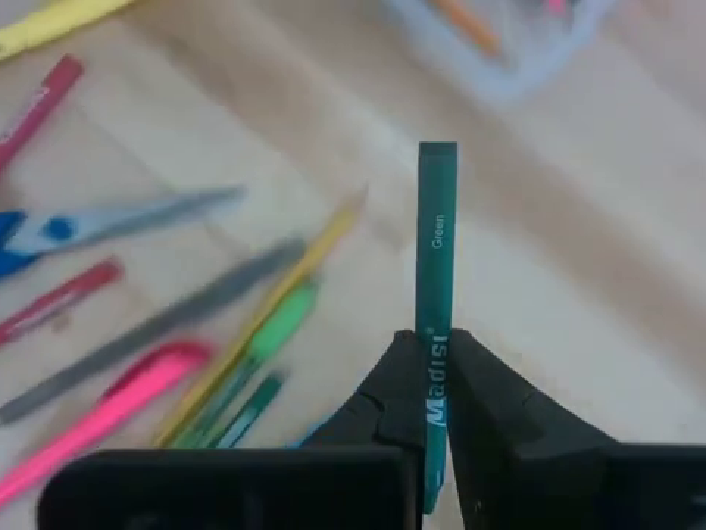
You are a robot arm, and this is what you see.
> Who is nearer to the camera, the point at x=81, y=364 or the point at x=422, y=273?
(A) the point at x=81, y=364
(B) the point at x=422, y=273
B
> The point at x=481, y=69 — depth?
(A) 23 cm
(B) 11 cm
A
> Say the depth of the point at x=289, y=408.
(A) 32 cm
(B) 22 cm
B
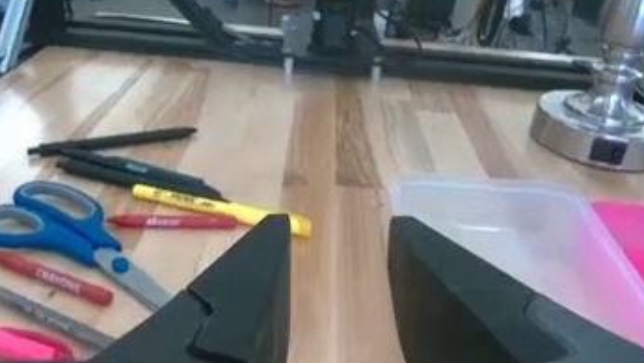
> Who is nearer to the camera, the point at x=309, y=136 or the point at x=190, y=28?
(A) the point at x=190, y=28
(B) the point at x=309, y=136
B
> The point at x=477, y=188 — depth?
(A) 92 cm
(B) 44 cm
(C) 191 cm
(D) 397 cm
B
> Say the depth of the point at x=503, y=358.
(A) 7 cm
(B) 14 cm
A
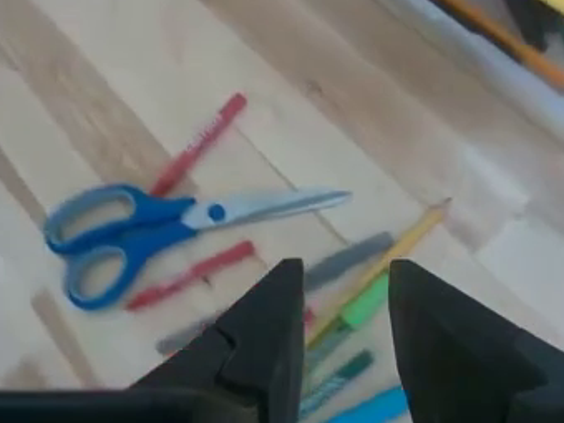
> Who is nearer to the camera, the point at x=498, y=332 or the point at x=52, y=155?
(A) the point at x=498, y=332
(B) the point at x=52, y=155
A
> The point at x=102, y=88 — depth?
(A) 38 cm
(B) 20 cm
A
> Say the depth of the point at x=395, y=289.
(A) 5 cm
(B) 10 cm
B
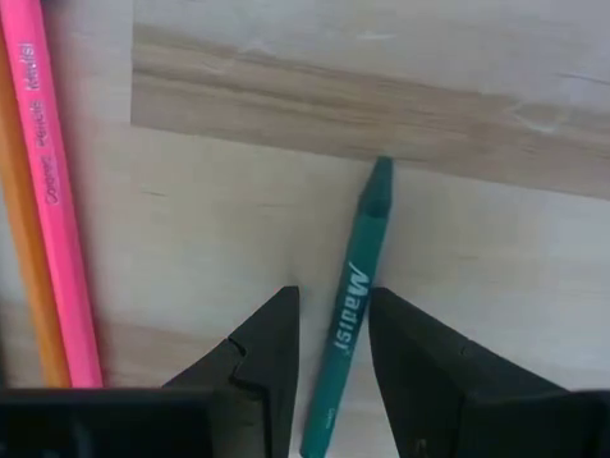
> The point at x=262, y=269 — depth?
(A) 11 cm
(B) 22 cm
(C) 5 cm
A
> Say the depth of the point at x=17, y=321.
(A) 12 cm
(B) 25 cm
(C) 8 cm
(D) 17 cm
A
